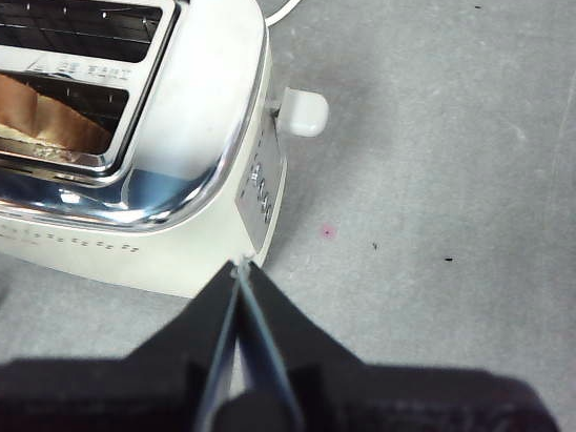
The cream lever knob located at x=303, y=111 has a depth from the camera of 27.2 cm.
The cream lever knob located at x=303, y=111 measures 2.8 cm across.
